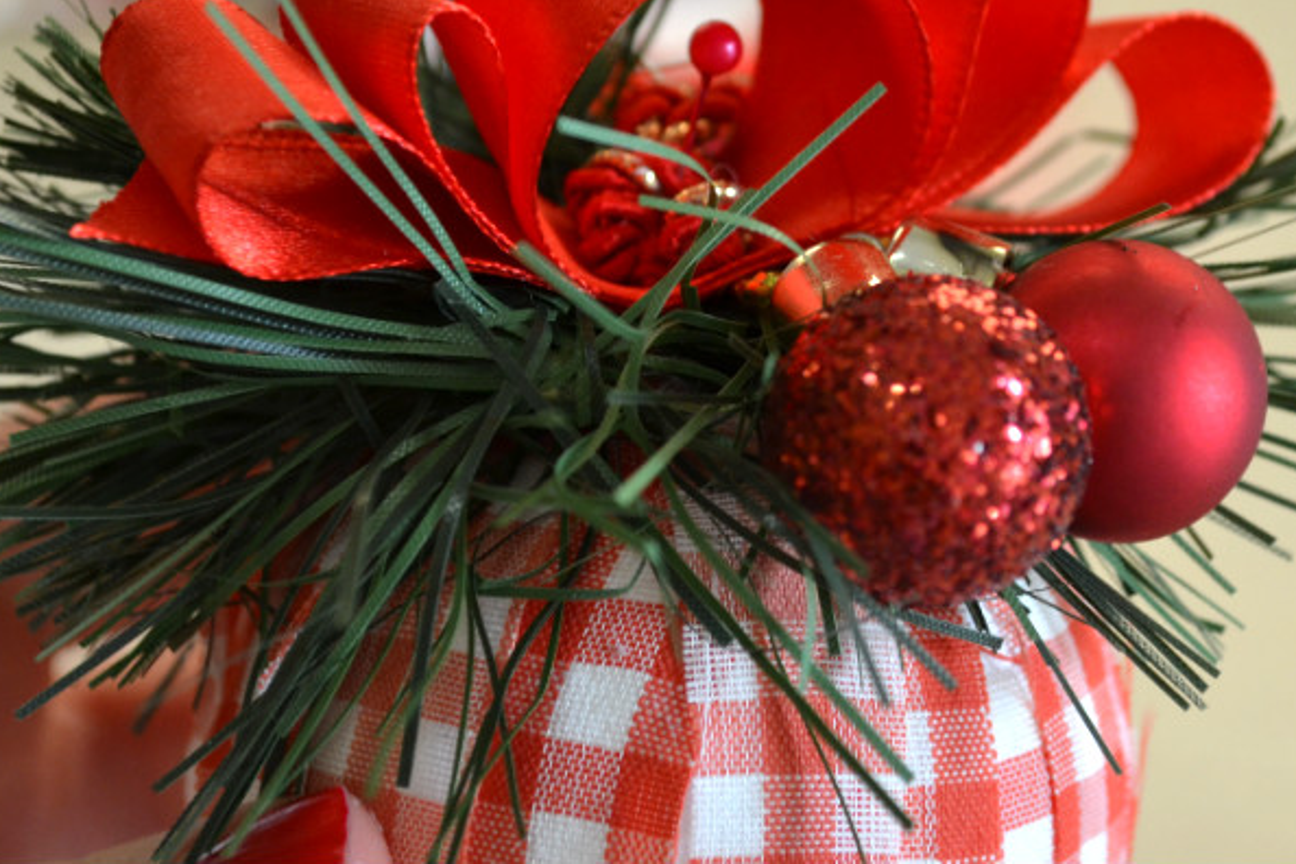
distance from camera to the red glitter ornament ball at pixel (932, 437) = 197 mm.
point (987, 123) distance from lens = 239 mm.
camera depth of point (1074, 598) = 221 mm.
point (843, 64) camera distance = 230 mm.
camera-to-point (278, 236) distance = 214 mm.
